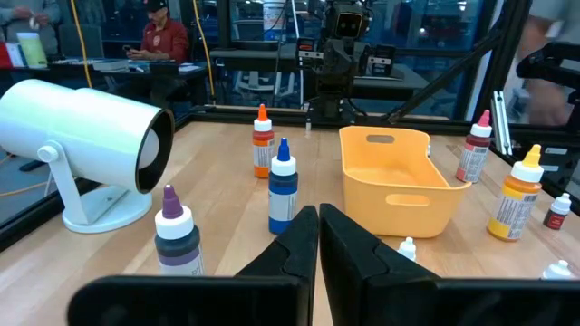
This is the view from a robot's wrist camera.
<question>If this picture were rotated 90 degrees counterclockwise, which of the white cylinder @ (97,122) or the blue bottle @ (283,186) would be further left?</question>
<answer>The white cylinder.</answer>
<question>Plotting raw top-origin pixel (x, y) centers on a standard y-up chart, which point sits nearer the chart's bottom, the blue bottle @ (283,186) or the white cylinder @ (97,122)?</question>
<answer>The white cylinder.</answer>
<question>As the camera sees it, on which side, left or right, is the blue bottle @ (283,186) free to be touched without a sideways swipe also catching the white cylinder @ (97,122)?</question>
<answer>Right.</answer>
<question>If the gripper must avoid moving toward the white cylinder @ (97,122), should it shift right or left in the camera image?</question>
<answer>Right.</answer>
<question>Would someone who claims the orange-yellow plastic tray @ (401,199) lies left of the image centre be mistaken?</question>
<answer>Yes.</answer>
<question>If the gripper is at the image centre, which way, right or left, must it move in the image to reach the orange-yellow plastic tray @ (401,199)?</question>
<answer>Right.</answer>
